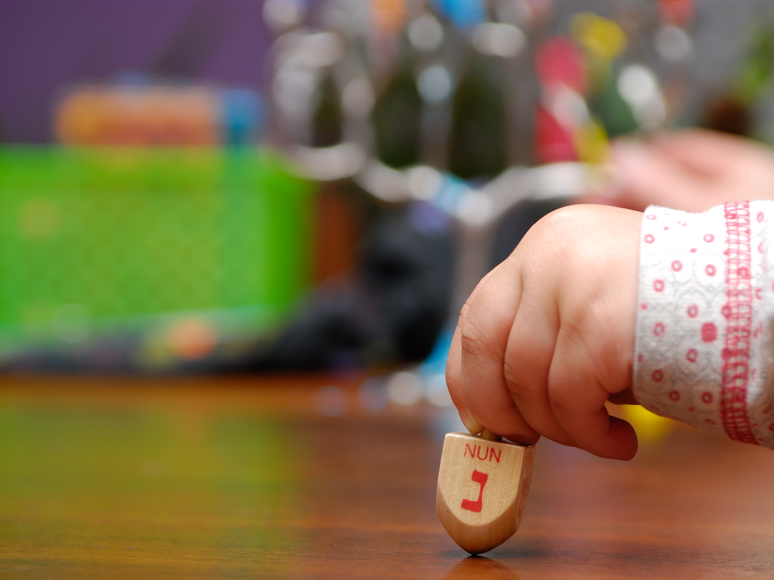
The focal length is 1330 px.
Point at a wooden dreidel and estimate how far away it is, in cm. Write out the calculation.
Pixel: (483, 488)
Edge pixels: (474, 554), (489, 431)
Span in the image = √((489 - 474)² + (554 - 431)²) = 124 px
True span ≈ 3.0 cm
Distance from the camera = focal length × true span / span in the image = 1330 × 3.0 / 124 = 32.2 cm
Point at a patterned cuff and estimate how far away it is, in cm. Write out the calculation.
Pixel: (693, 318)
Edge pixels: (692, 214), (697, 426)
Span in the image = √((697 - 692)² + (426 - 214)²) = 212 px
True span ≈ 5.1 cm
Distance from the camera = focal length × true span / span in the image = 1330 × 5.1 / 212 = 32.0 cm
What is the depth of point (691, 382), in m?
0.32
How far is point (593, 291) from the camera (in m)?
0.32
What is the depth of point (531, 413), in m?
0.33
